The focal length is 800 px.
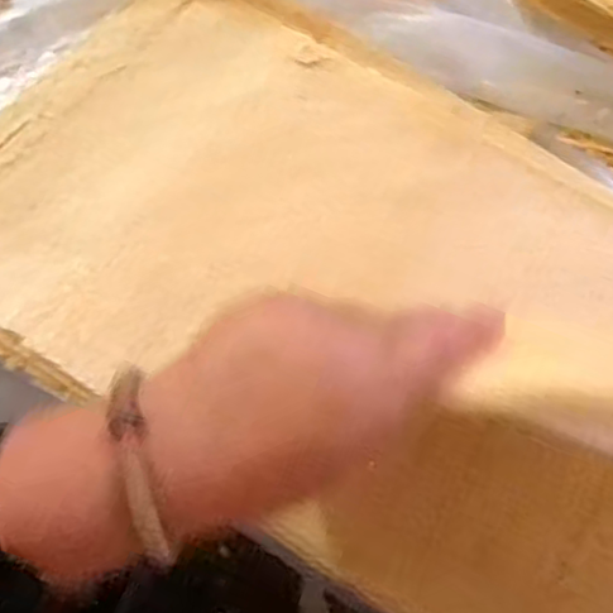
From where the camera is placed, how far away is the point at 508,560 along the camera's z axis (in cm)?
41.3

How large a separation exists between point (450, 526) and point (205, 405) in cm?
16.4

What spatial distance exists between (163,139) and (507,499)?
302mm

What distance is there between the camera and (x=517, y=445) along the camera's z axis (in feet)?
1.40

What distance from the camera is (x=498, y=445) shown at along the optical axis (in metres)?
0.43

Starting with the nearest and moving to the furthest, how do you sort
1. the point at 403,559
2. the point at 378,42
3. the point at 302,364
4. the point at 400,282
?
1. the point at 302,364
2. the point at 403,559
3. the point at 400,282
4. the point at 378,42

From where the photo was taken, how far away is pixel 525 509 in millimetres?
419

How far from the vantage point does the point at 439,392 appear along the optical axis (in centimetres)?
32.7

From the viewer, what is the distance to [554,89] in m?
0.51

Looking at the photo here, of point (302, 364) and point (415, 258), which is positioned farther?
point (415, 258)

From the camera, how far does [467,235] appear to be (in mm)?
481

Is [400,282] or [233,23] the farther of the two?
[233,23]

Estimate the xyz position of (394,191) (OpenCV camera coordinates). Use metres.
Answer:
(0.056, -0.073, 0.496)

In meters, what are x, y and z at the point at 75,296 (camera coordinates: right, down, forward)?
(-0.130, -0.009, 0.484)

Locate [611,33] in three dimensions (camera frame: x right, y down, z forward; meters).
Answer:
(0.205, -0.183, 0.499)

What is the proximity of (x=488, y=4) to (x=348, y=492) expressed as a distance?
1.143 feet

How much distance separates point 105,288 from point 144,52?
17.7cm

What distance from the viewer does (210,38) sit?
1.800ft

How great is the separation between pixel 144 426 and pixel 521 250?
259 mm

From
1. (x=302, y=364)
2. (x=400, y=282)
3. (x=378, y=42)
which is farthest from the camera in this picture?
(x=378, y=42)

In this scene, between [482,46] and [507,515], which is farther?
[482,46]

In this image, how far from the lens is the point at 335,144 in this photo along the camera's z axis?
51.0cm

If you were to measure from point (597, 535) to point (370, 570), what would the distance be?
115 mm
